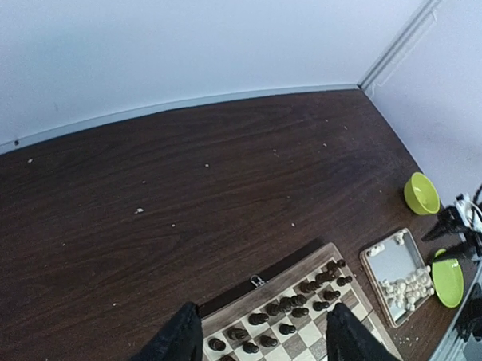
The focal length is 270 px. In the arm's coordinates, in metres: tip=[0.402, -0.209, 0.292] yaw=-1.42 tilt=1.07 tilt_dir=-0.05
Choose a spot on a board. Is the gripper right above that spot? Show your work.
Board: pixel (304, 345)
Going straight down, the gripper lands at: (189, 329)
Gap right in the image ≈ 0.159 m
Gap up in the image ≈ -0.017 m
Image right, in the arm's axes = (cos(yaw), sin(yaw)) = (cos(-1.42), sin(-1.42)) = (0.150, -0.989)
Image up, in the arm's axes = (-sin(yaw), cos(yaw)) = (0.989, 0.150)
Move = gap right × image right + gap up × image up = 0.159 × (0.150, -0.989) + (-0.017) × (0.989, 0.150) = (0.007, -0.160) m
Goal = tip + move = (0.402, -0.209) + (0.007, -0.160) = (0.409, -0.369) m
Length of the move = √(0.007² + (-0.160)²) = 0.160 m
Lined up (within 0.02 m)? 0.160 ≥ 0.02, so no
